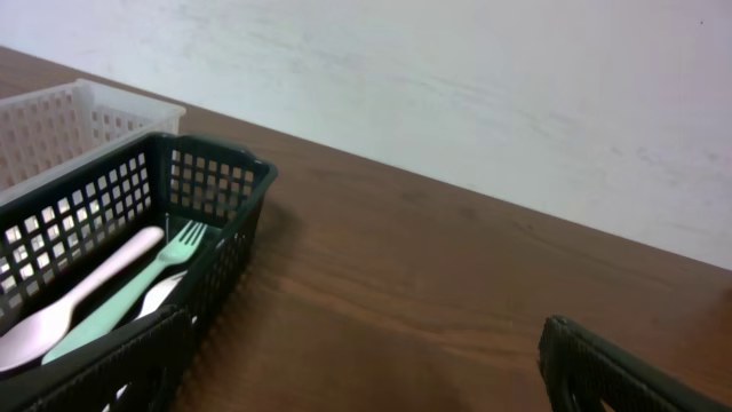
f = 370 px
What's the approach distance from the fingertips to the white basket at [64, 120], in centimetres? 29.5
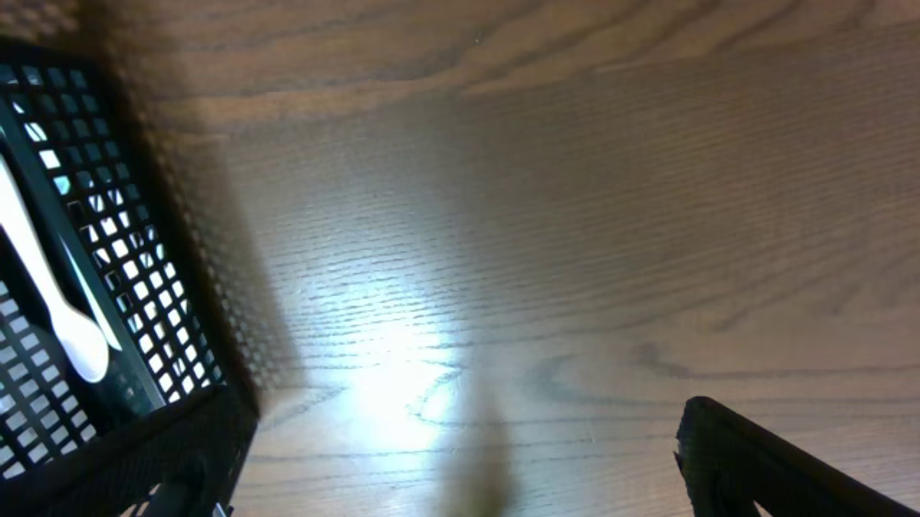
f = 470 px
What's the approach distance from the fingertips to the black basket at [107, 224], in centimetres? 14.4
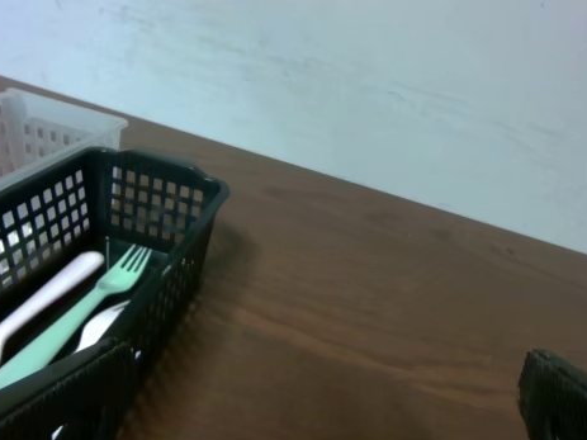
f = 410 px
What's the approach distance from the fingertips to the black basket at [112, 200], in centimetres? 26.1
